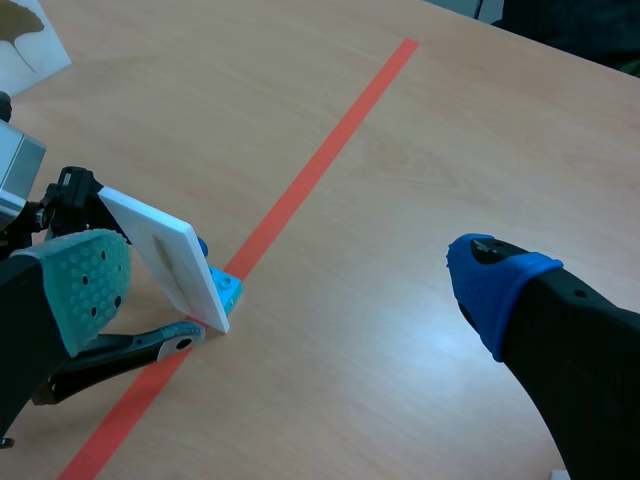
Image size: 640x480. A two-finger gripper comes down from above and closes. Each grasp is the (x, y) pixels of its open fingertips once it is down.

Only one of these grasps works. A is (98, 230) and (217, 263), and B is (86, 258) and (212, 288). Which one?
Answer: A

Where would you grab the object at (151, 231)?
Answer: [[136, 290], [178, 194]]

